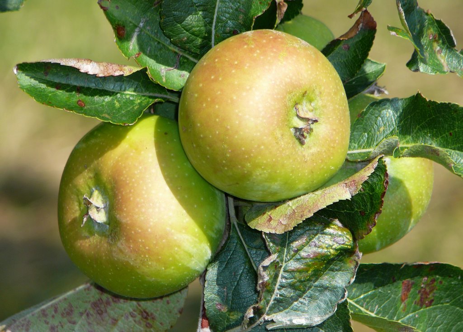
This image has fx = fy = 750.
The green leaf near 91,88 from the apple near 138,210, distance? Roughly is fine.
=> About 2 inches.
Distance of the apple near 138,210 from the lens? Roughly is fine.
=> About 12 inches.
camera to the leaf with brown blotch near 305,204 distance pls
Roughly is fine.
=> About 11 inches.
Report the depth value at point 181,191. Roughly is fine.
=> About 12 inches.
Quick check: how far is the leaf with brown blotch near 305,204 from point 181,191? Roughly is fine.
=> About 2 inches.
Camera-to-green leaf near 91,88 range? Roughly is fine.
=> About 12 inches.
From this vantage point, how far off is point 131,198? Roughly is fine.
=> About 12 inches.
